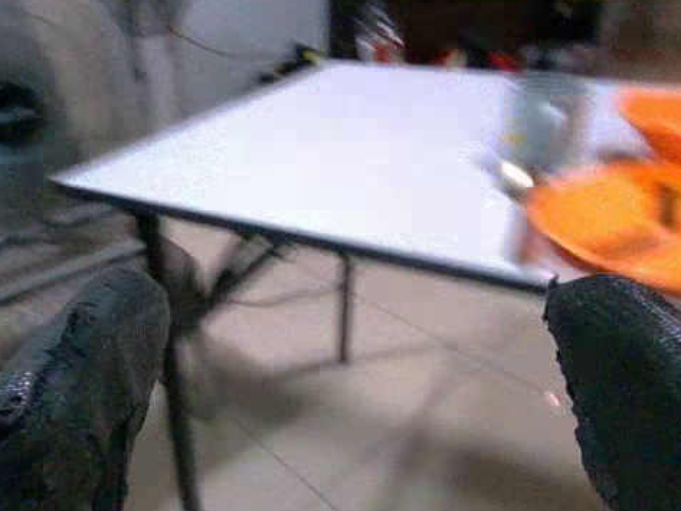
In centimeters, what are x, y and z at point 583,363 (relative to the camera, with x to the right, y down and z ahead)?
(3.6, 1.6, 8.9)

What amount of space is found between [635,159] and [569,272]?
0.27 meters

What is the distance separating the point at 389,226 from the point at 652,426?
0.42 metres

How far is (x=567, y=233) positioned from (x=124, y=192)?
16.05 inches

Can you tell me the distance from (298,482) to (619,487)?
1071mm

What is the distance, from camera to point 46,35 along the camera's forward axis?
911 mm

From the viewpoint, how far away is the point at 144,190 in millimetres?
573

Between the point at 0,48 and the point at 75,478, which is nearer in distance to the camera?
the point at 75,478

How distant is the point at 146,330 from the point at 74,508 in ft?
0.10

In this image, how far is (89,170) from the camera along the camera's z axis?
630mm

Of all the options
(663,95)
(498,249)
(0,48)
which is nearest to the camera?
(498,249)

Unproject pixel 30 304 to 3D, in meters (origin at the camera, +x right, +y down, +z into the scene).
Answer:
(-0.476, 0.075, 0.879)

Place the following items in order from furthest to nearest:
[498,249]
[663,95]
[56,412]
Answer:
[663,95] → [498,249] → [56,412]

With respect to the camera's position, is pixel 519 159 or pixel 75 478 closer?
pixel 75 478

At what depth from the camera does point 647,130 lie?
0.55 meters

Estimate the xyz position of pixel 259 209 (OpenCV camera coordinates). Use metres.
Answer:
(-0.073, -0.041, 0.523)

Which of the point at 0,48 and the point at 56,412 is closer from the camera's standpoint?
the point at 56,412

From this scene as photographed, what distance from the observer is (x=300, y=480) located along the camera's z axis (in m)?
1.08

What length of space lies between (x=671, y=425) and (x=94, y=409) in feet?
0.23

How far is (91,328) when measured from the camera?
0.08 m

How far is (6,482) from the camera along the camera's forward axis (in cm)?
5.9

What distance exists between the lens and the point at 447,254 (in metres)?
0.45

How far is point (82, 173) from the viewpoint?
2.038 feet
